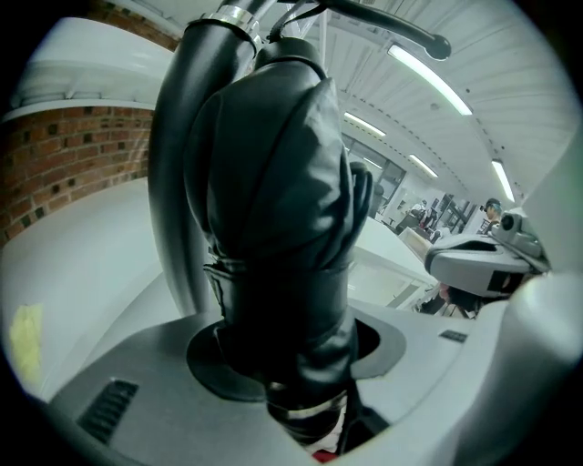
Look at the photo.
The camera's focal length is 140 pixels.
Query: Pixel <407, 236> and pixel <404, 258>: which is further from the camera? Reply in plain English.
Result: From the camera's viewpoint, the farther of pixel <407, 236> and pixel <404, 258> is pixel <407, 236>.
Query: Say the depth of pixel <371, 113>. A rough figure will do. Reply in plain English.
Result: From the viewpoint of this photo, pixel <371, 113> is 2.6 metres away.
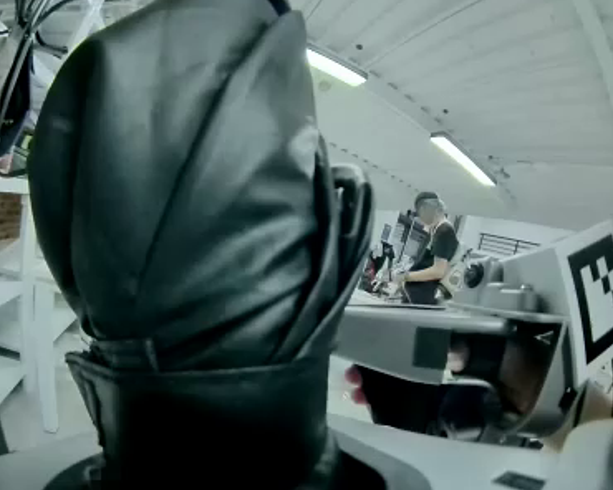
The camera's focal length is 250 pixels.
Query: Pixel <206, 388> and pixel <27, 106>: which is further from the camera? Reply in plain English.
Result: From the camera's viewpoint, the farther of pixel <206, 388> and pixel <27, 106> is pixel <27, 106>.
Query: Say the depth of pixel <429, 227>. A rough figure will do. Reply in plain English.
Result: From the viewpoint of this photo, pixel <429, 227> is 2.1 metres away.
